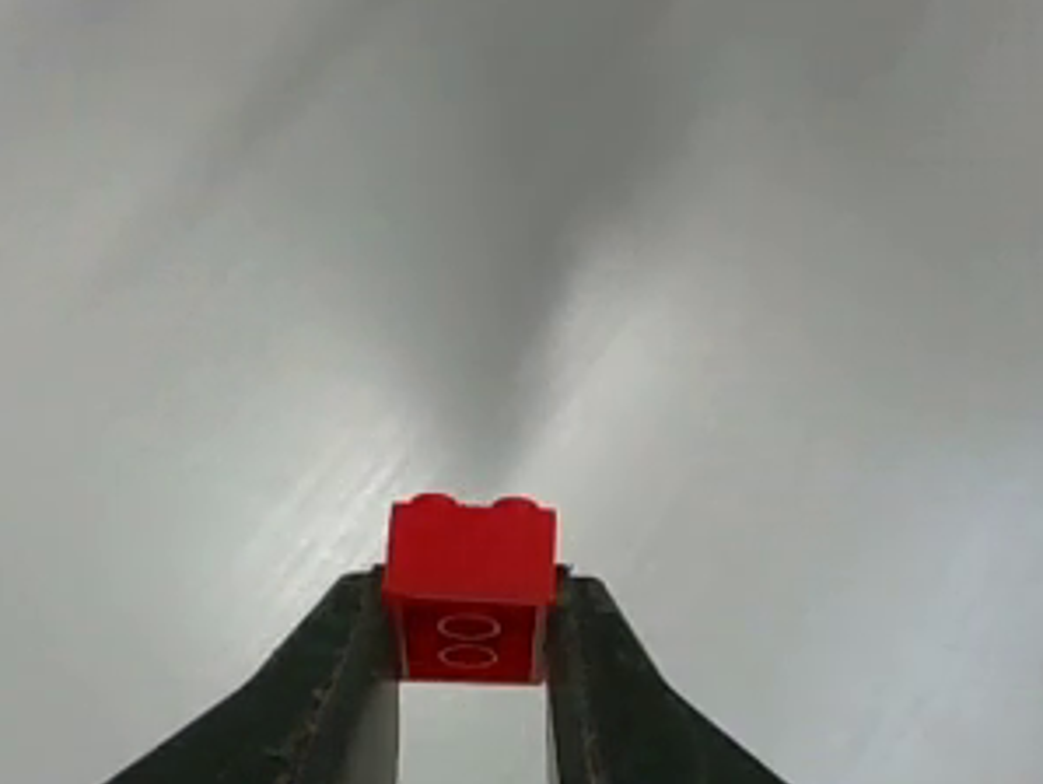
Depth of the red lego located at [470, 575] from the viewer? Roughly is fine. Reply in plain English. The range from the camera to the red lego located at [470, 575] is 0.13 meters.
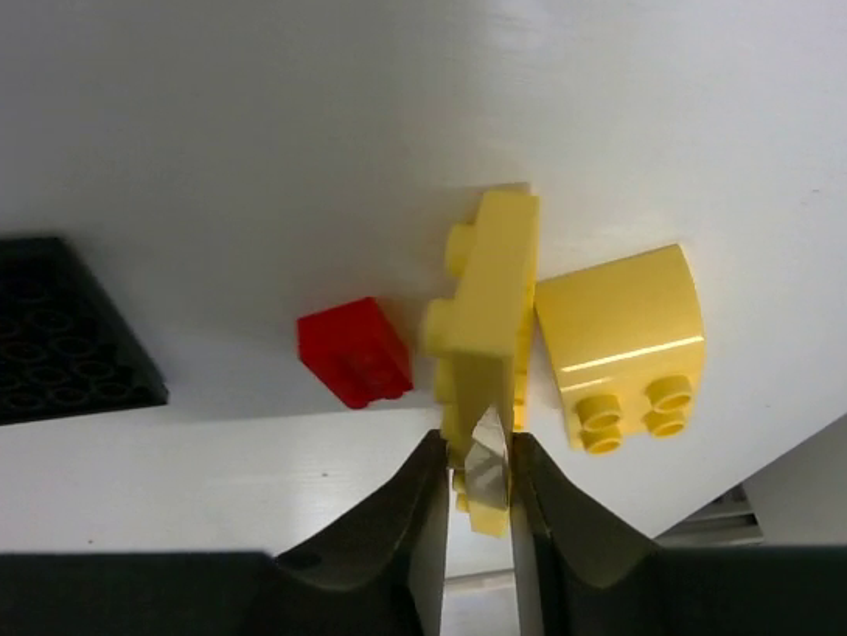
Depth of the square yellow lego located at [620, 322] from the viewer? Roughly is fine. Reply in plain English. The range from the camera to the square yellow lego located at [620, 322] is 0.12 meters.
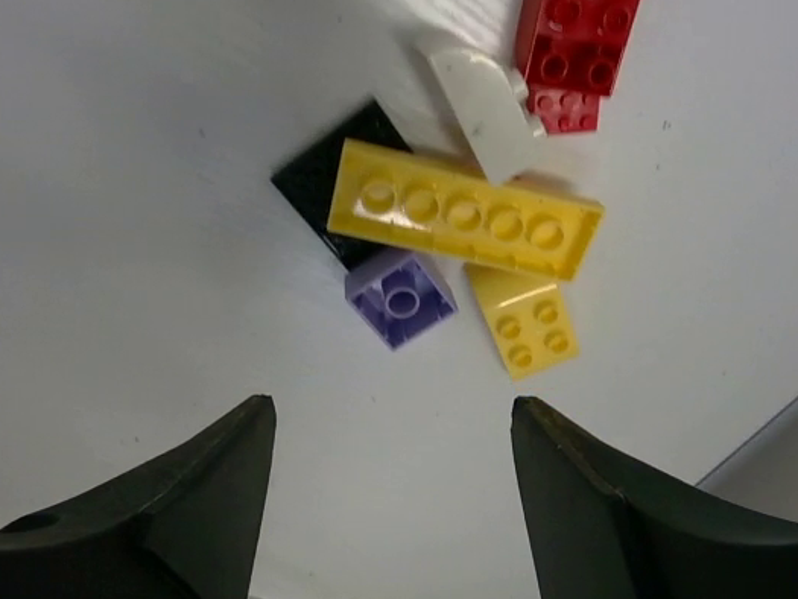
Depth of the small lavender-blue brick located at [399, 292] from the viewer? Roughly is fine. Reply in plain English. The range from the camera to the small lavender-blue brick located at [399, 292] is 0.23 meters.
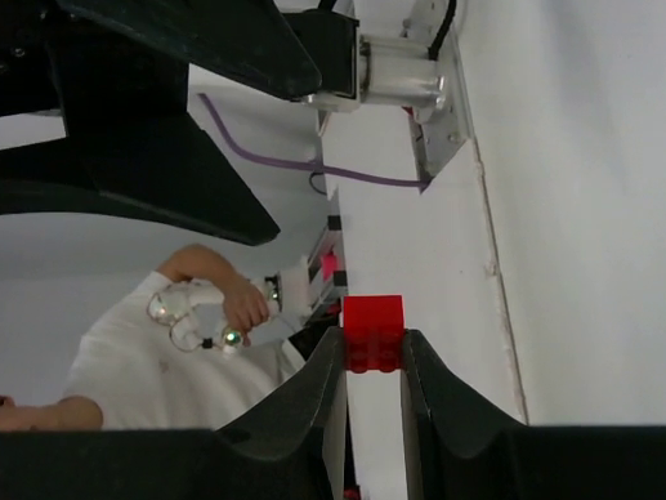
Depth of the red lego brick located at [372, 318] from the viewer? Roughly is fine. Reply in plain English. The range from the camera to the red lego brick located at [372, 318] is 0.13 meters.
